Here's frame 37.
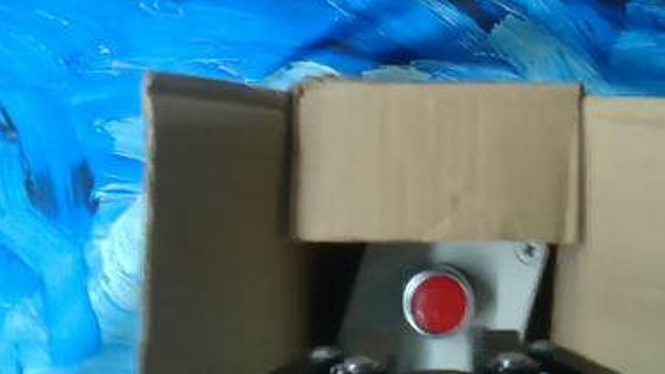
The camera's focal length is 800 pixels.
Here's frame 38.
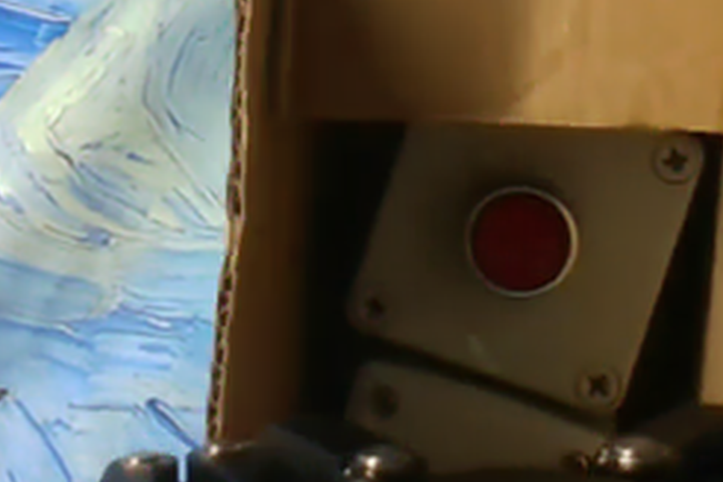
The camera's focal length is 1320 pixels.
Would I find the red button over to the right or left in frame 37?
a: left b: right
b
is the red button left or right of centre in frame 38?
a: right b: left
a
